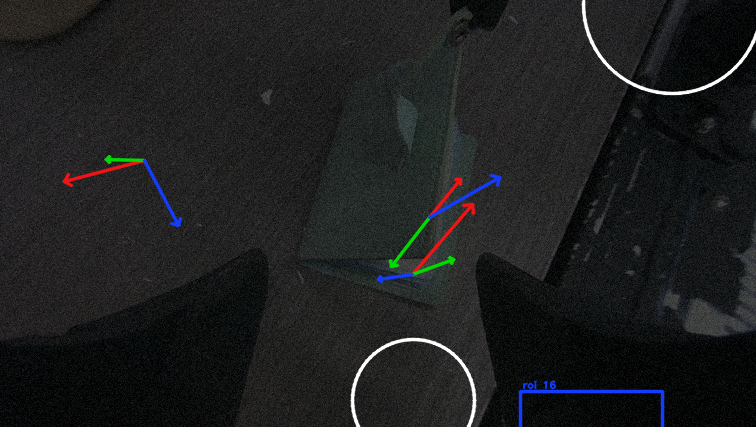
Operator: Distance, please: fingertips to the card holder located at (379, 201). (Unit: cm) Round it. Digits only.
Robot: 3
